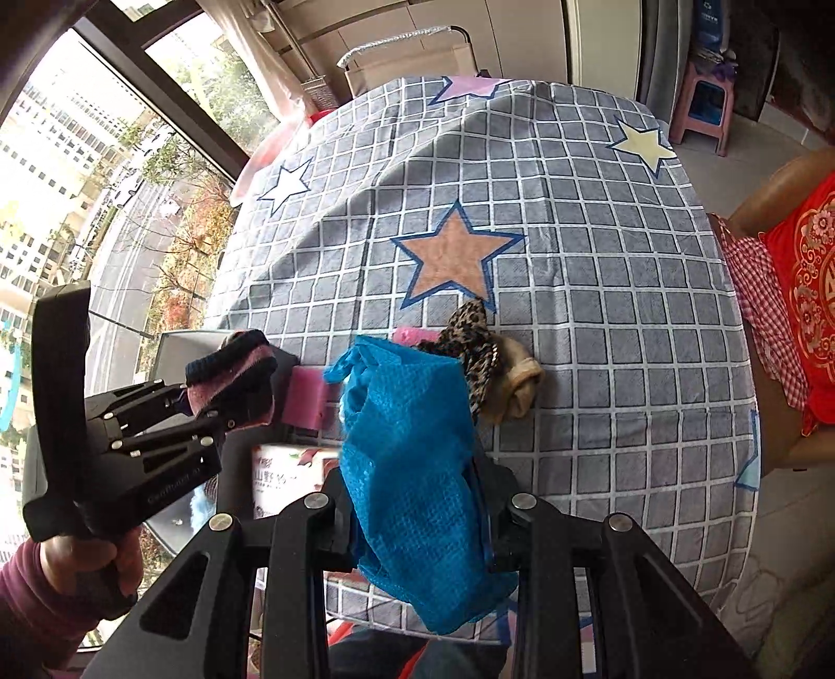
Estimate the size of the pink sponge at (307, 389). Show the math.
True size ≈ 6.8 cm
Edge pixels: (300, 427), (312, 367)
Size in pixels = √((312 − 300)² + (427 − 367)²) = 61 px
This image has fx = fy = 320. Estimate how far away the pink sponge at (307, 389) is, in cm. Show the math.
Depth = focal length × true size / size in pixels = 320 × 6.8 / 61 = 35.7 cm
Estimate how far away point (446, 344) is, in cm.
28.2
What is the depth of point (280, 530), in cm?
6.4
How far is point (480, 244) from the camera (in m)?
0.35
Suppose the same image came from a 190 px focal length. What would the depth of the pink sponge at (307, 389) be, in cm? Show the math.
Depth = focal length × true size / size in pixels = 190 × 6.8 / 61 = 21.2 cm
